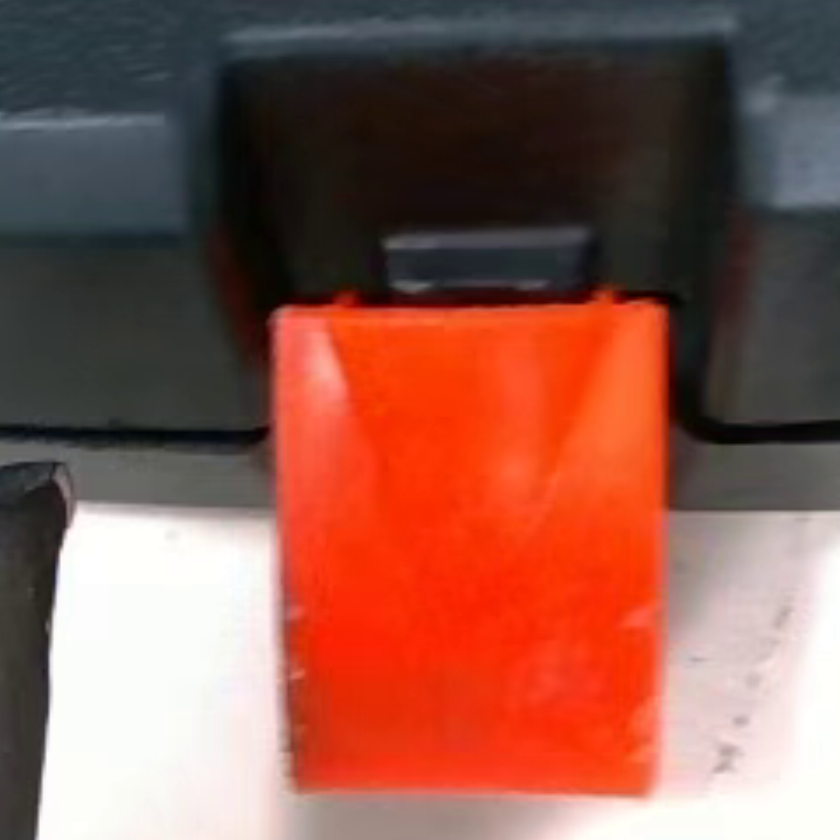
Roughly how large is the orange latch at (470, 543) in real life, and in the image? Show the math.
Real size ≈ 3.5 cm
Opposite edges: (470, 309), (470, 789)
Apparent size = 789 - 309 = 480 px
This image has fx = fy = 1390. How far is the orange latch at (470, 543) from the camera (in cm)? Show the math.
Distance = focal length × real size / apparent size = 1390 × 3.5 / 480 = 10.1 cm
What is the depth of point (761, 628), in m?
0.13
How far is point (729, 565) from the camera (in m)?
0.14
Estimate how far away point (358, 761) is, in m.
0.10
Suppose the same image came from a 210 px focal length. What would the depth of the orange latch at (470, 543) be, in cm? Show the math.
Distance = focal length × real size / apparent size = 210 × 3.5 / 480 = 1.5 cm
